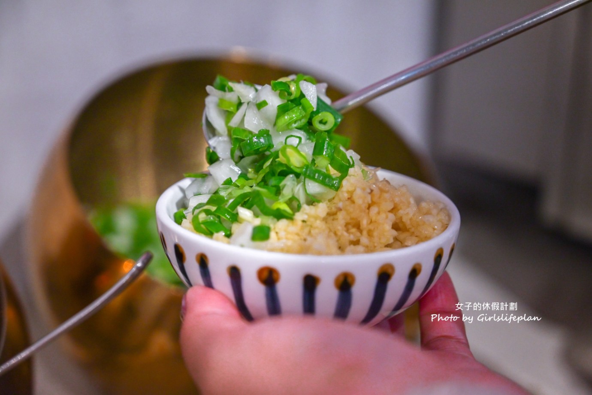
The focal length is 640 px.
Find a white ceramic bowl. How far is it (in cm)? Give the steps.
Pixel: (310, 274)
Endpoints: (170, 262), (442, 272)
Size in pixels = √((442 − 170)² + (272 − 262)²) = 272 px
Real size ≈ 10.1 cm
Distance from the camera = focal length × real size / size in pixels = 640 × 10.1 / 272 = 23.8 cm
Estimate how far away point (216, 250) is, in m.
0.234
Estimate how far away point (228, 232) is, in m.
0.249
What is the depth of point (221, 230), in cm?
24.7
